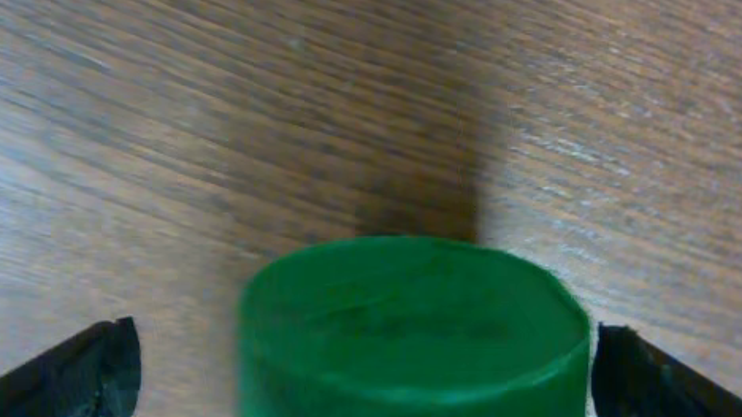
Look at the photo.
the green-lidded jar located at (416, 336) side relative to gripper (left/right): Right
